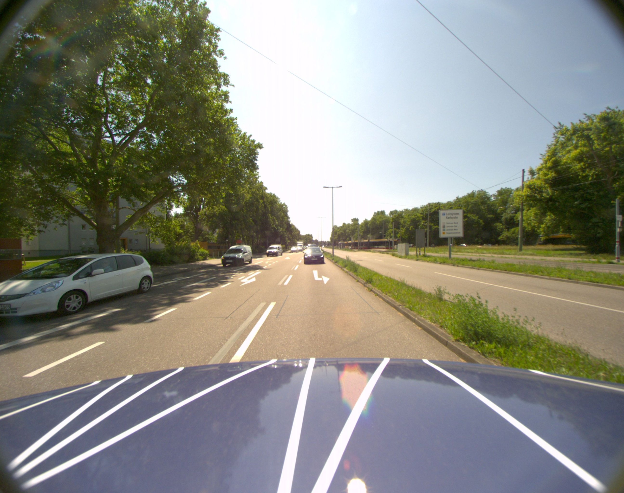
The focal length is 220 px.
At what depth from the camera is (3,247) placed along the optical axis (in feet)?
36.7

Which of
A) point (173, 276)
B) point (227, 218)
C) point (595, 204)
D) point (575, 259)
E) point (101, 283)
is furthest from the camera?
point (227, 218)

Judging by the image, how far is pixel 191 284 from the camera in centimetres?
1041

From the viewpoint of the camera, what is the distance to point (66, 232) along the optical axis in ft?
130

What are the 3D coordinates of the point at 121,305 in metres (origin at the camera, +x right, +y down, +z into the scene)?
(-6.03, 1.79, 6.90)

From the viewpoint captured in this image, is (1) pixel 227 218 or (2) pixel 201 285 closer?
(2) pixel 201 285

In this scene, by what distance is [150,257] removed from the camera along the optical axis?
692 inches

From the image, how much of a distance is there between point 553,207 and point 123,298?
121ft

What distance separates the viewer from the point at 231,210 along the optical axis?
3367 cm

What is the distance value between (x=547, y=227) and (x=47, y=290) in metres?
39.6

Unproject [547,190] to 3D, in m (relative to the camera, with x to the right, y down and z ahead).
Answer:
(25.88, -6.49, 24.18)

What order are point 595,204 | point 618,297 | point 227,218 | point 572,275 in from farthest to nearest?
point 227,218 → point 595,204 → point 572,275 → point 618,297

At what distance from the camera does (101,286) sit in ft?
20.9

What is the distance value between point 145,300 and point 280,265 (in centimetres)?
1226

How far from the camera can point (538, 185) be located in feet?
80.7

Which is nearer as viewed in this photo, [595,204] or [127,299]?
[127,299]

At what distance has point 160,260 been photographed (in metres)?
17.7

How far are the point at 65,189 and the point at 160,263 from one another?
32.1 feet

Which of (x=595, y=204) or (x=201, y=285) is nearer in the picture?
(x=201, y=285)

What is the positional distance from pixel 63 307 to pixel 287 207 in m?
56.6

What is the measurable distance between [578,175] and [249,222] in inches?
1653

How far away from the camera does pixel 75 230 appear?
4055 centimetres

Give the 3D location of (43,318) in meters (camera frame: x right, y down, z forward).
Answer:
(-6.28, 1.62, 5.11)
